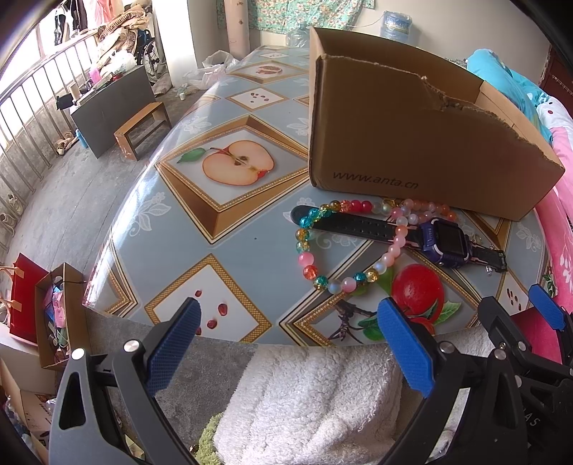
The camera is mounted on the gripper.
- Ranking the spot at (x=371, y=382) and the spot at (x=123, y=108) by distance from the camera, which comes out farther?
- The spot at (x=123, y=108) is the farther one.
- How far back from the lens is the spot at (x=470, y=164)? Use centimetres. A rough figure will do.
- That's 13 cm.
- Measure the straight-line distance from the spot at (x=470, y=164) to the spot at (x=257, y=246). Use centimetres. A rough figure will do.
- Somewhere around 19 cm.
- What's the depth to the spot at (x=370, y=88)? Use centimetres. A rough figure will do.
- The depth is 10 cm.
- Give me the depth of the spot at (x=116, y=286). Use centimetres. A rough figure will do.
- It's roughly 14 cm from the lens.
- Tell me how far into the scene the spot at (x=257, y=246) sits, measured from the camera. Use centimetres. A rough figure will do.
- 16 cm or so.
